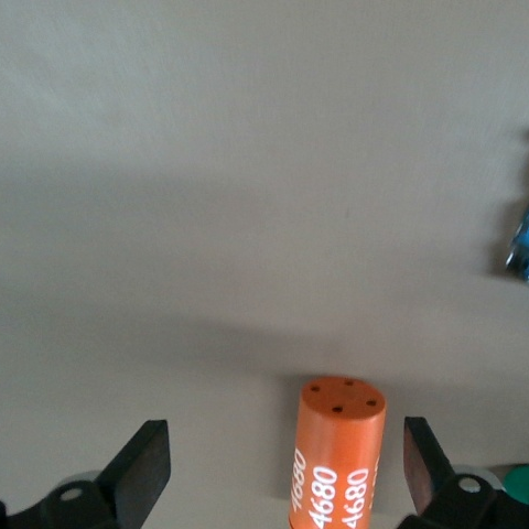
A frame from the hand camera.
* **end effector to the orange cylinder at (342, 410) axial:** 4.4 cm
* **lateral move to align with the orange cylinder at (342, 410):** 2.3 cm to the right
